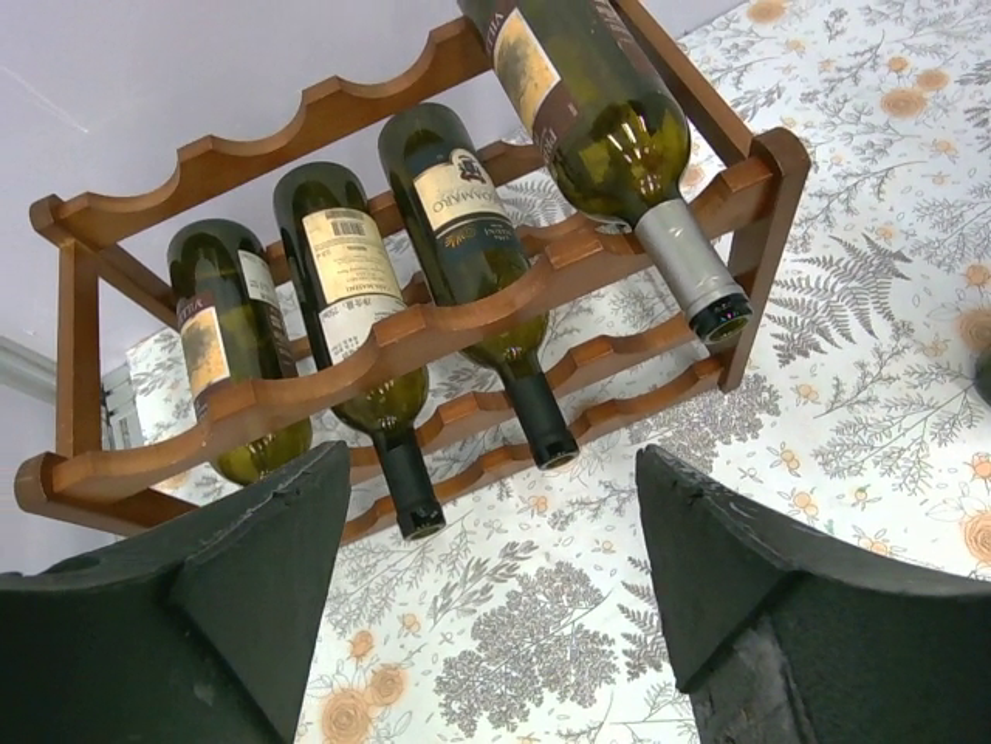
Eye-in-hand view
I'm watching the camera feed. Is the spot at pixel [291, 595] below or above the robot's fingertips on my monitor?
In the 2D image, the spot at pixel [291, 595] is below the robot's fingertips.
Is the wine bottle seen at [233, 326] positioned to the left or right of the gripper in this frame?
Left, judging by the image.
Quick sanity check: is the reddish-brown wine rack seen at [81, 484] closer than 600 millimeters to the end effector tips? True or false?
true
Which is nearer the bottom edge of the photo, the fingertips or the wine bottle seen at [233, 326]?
The fingertips are nearer the bottom of the photo than the wine bottle seen at [233, 326].
